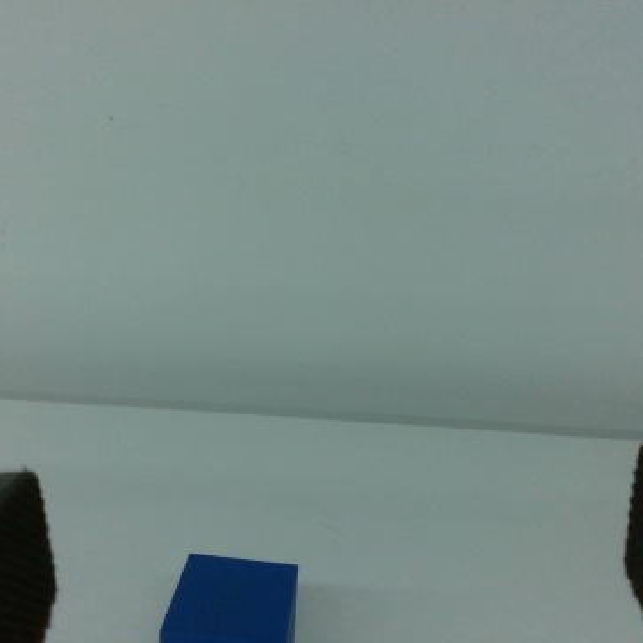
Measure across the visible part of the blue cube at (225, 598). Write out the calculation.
Real span ≈ 5.6 cm
Edge pixels: (174, 598), (295, 598)
Span in the image = 295 - 174 = 121 px
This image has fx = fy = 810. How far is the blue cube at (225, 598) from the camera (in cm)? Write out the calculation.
Depth = focal length · real span / span in the image = 810 · 5.6 / 121 = 37.5 cm
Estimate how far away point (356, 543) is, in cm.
47.0
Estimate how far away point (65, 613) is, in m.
0.40
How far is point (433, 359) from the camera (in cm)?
64.5
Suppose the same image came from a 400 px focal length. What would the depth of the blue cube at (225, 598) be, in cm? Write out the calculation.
Depth = focal length · real span / span in the image = 400 · 5.6 / 121 = 18.5 cm
